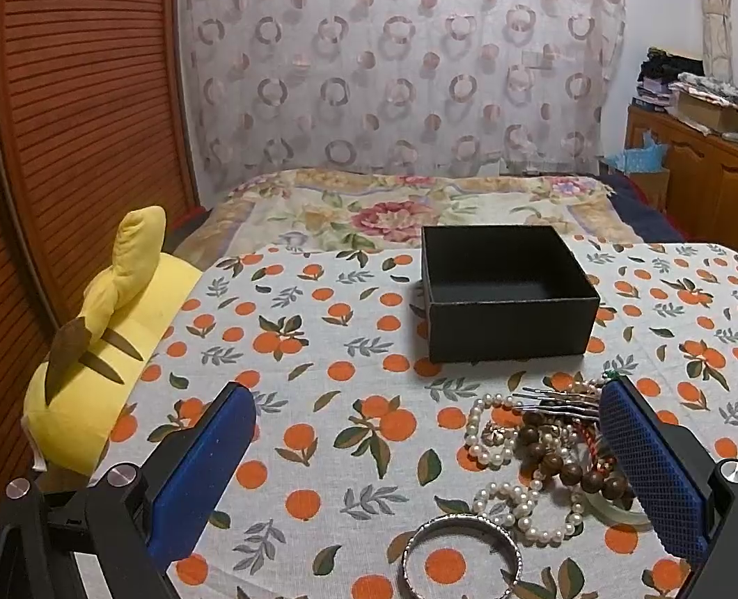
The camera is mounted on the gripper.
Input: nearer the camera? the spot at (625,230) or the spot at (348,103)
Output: spot at (625,230)
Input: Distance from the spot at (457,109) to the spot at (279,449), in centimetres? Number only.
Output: 208.5
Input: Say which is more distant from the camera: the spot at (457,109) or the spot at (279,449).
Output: spot at (457,109)
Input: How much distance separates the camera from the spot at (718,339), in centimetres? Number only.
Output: 30.0
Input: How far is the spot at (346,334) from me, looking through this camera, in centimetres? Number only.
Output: 36.2
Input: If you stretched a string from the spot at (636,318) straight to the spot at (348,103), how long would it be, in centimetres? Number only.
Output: 196.7
